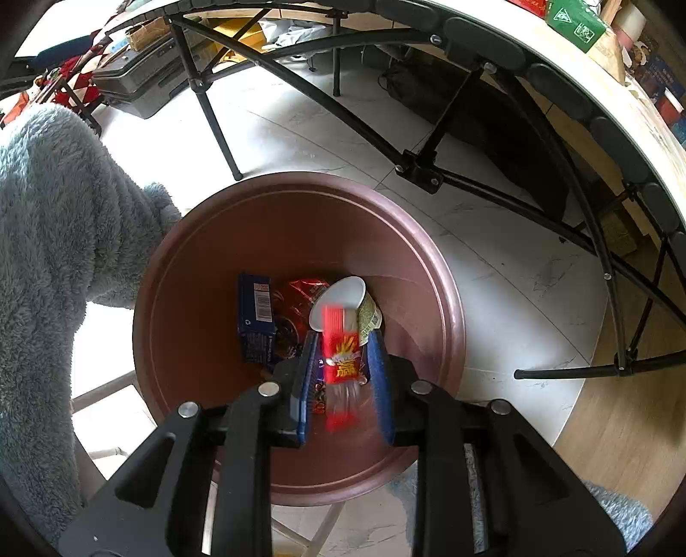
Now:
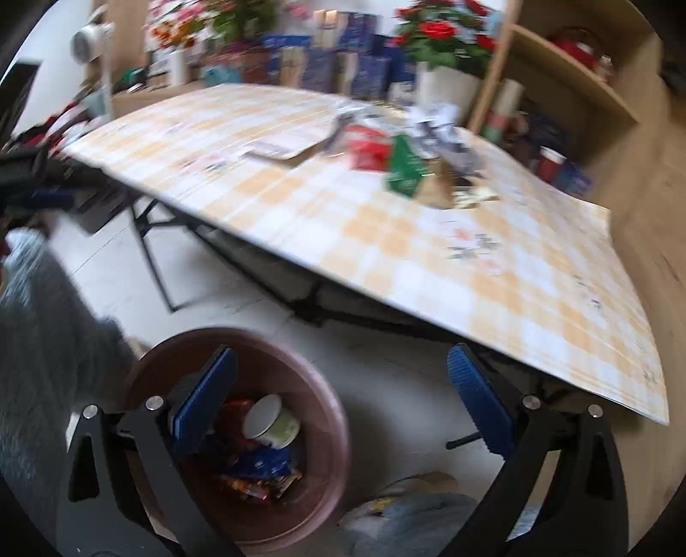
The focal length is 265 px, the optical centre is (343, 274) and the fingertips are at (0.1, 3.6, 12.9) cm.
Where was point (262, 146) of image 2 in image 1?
out of view
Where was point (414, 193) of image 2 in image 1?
[591, 45]
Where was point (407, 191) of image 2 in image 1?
[584, 40]
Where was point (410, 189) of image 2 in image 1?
[588, 39]
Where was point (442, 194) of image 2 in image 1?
[618, 62]
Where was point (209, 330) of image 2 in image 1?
[290, 174]
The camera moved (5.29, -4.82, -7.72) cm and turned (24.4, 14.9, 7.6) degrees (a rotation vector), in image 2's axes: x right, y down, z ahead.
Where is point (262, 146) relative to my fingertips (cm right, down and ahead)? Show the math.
In image 1: out of view, so can't triangulate
Depth by eye ≈ 25.1 cm
Right of the camera ≈ -8.7 cm
Down from the camera ≈ -13.8 cm
From the fingertips = (right, down, depth) − fingertips = (-8.7, -13.8, 25.1) − (0.1, 3.6, 12.9) = (-8.8, -17.4, 12.2) cm
Would the fingertips close on that exact spot? no
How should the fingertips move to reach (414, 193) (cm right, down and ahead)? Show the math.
In image 1: (591, 45)
Lens distortion: too large to triangulate
Depth by eye ≈ 23.5 cm
Right of the camera ≈ 6.7 cm
Down from the camera ≈ -7.7 cm
From the fingertips = (right, down, depth) − fingertips = (6.7, -7.7, 23.5) − (0.1, 3.6, 12.9) = (6.6, -11.3, 10.6) cm
Would the fingertips close on that exact spot? no
